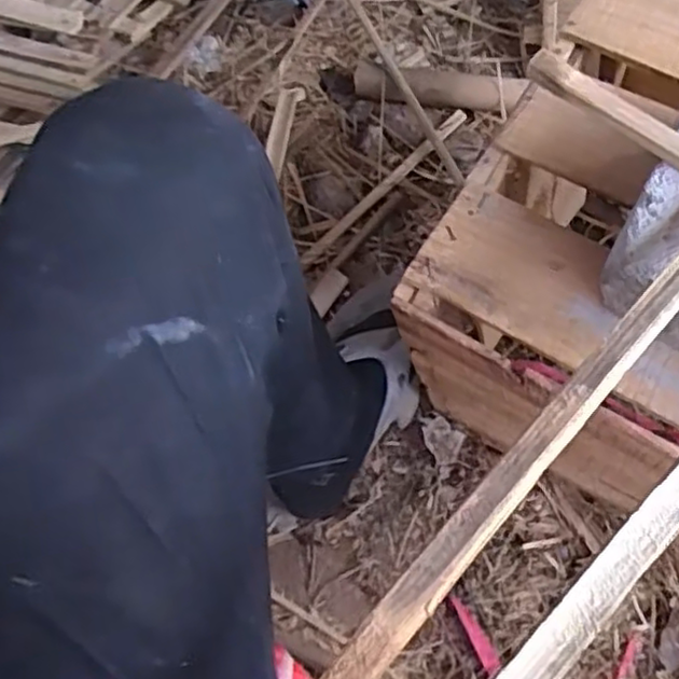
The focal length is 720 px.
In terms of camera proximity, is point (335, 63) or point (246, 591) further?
point (335, 63)

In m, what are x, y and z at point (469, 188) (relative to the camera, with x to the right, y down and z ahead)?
(0.097, -0.111, 0.510)

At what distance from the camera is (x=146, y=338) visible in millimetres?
370

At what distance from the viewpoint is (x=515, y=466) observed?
320 mm

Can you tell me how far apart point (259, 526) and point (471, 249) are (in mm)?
222

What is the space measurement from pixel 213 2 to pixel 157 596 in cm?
87.5

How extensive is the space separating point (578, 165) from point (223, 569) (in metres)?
0.350

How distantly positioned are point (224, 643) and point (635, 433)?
0.259 m

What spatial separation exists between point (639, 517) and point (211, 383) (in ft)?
0.708

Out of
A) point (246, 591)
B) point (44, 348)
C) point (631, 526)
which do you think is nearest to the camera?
point (631, 526)

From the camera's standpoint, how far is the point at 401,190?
899mm

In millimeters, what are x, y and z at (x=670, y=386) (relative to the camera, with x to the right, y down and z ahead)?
(213, 31, 436)

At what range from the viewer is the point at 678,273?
33.6 centimetres

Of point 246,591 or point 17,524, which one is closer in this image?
point 17,524

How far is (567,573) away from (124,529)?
19.56 inches

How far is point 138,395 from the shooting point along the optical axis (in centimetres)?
37.0

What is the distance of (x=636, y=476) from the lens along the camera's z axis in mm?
692

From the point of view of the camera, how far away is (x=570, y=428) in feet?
1.063

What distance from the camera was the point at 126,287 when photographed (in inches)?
14.35

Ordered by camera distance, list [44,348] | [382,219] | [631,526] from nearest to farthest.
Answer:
[631,526]
[44,348]
[382,219]

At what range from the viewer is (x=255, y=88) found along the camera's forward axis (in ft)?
3.103

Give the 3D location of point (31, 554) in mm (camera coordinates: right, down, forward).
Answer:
(-128, 90, 367)
